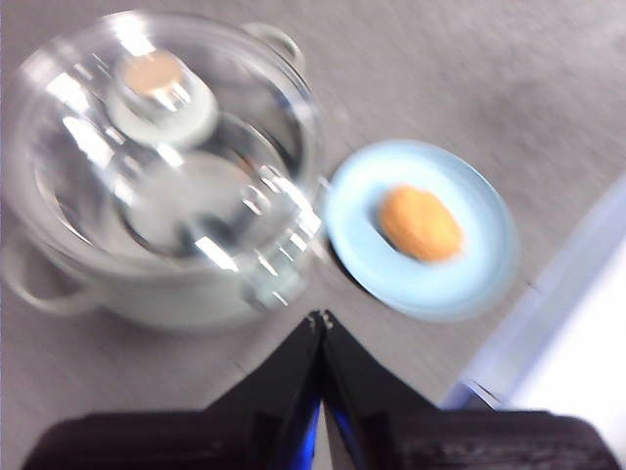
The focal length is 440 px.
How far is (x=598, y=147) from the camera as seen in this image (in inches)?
22.71

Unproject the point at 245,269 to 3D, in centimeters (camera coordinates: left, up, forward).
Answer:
(5.5, -2.5, 32.7)

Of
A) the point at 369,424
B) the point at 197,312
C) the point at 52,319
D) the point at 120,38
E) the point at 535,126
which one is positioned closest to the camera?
the point at 369,424

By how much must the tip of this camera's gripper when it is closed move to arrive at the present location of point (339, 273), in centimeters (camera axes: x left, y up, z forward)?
(-2.1, -1.3, 33.2)

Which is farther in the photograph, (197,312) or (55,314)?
(55,314)

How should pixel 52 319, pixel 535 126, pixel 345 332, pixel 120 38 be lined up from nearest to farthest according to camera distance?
pixel 345 332, pixel 120 38, pixel 52 319, pixel 535 126

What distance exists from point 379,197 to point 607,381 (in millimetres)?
296

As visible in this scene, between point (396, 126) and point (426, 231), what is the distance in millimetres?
173

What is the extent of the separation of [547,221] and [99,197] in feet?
1.56

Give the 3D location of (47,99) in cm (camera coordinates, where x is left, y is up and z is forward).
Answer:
(21.4, 10.7, 35.0)

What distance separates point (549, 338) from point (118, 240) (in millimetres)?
427

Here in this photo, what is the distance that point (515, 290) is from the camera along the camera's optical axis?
0.48 meters

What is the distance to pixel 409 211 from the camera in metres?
0.45

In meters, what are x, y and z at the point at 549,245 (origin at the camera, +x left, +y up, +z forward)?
(-0.259, -0.011, 0.505)

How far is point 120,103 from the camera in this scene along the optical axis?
1.042ft

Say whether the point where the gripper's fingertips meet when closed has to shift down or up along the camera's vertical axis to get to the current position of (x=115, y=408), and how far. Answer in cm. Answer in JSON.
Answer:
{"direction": "down", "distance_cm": 12.4}

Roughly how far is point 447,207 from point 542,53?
0.32 meters

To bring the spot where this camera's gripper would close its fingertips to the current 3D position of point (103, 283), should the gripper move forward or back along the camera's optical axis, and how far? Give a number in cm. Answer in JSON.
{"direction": "forward", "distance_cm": 18.0}

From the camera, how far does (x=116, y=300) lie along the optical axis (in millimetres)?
337

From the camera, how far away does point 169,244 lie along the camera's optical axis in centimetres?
40.8

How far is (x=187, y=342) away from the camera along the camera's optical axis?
1.374 feet

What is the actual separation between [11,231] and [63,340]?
0.13m

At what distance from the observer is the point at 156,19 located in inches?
15.60

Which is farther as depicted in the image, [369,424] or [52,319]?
[52,319]

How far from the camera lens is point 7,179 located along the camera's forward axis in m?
0.31

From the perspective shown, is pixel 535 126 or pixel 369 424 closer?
pixel 369 424

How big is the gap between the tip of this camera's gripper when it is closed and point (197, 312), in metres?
0.25
